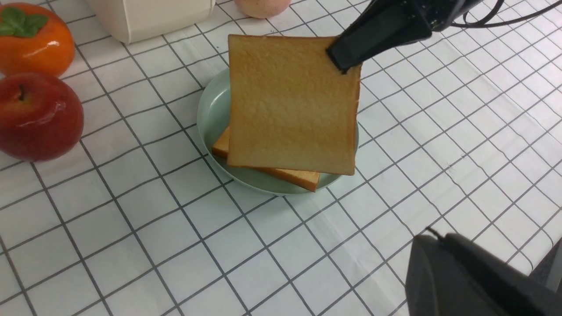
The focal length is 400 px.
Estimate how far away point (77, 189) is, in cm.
38.3
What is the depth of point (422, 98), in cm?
54.7
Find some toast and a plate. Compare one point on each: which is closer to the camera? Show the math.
Toast: pixel (293, 95), depth: about 32.7 cm
Plate: pixel (213, 112), depth: about 45.5 cm
Comparison: 32.7 < 45.5
Closer to the camera: toast
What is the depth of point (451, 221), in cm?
45.2
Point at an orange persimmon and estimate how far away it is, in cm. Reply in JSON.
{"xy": [36, 36], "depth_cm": 39.6}
